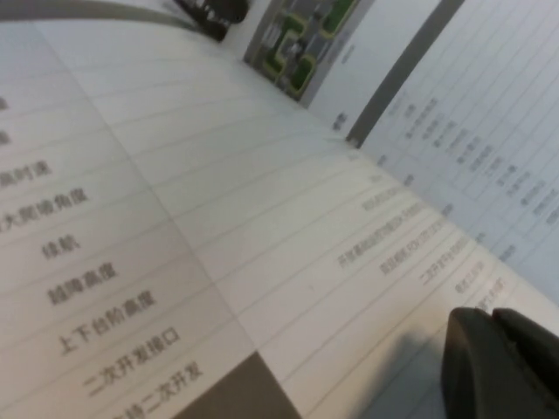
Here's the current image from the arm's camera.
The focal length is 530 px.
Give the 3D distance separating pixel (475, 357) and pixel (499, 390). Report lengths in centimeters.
~1cm
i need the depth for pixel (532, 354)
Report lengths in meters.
~0.09m
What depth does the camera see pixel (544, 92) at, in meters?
~0.20m
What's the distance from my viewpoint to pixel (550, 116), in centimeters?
~20cm
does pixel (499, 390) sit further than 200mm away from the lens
no
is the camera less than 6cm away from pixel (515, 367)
no
